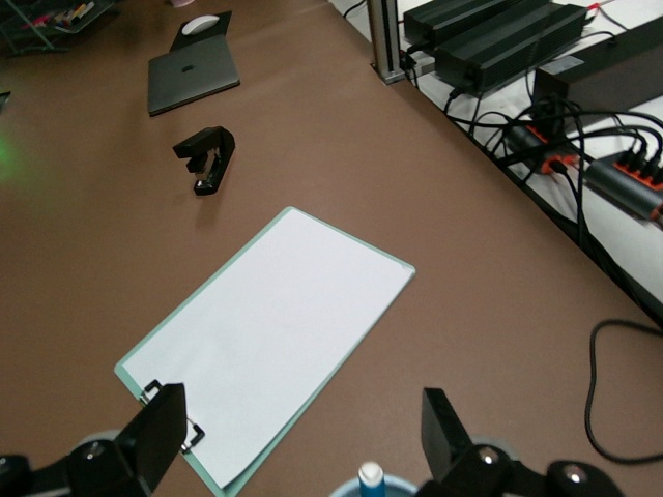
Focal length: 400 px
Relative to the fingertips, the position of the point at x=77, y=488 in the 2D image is lower.
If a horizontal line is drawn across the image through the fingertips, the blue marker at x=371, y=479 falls below it.
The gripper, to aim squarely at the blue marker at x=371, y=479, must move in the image down.
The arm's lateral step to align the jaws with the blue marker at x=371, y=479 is 3.4 cm right.
